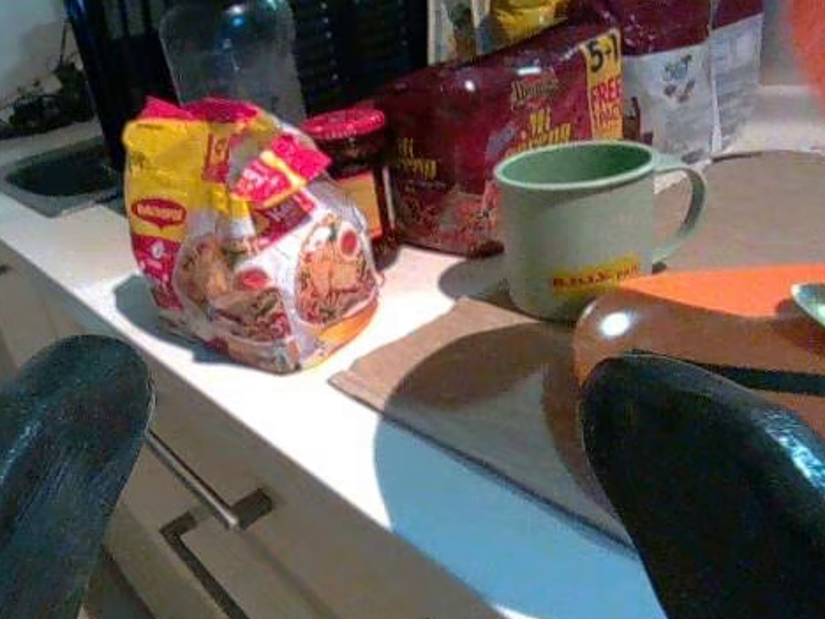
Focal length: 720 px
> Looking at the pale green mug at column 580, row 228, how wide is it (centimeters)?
Best guess: 11.3 centimeters.
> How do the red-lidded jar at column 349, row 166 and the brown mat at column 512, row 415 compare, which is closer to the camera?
It looks like the brown mat is nearer.
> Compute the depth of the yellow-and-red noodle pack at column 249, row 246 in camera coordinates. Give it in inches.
14.3 inches from the camera.
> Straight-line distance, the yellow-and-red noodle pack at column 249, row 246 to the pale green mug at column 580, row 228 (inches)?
The distance is about 6.6 inches.
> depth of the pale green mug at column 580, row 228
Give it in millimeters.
Roughly 359 millimeters.
